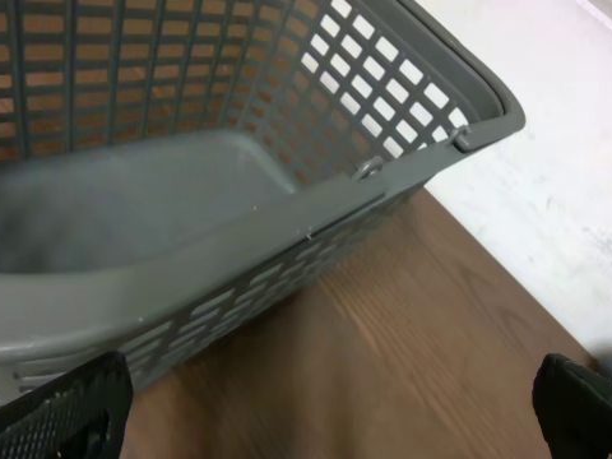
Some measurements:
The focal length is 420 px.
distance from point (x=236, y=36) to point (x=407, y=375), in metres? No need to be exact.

~0.42 m

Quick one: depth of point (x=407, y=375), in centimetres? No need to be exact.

~46 cm

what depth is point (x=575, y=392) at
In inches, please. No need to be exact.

~3 in

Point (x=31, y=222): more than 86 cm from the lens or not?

no

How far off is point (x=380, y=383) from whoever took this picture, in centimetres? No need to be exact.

~44 cm

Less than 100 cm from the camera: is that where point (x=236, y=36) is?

yes

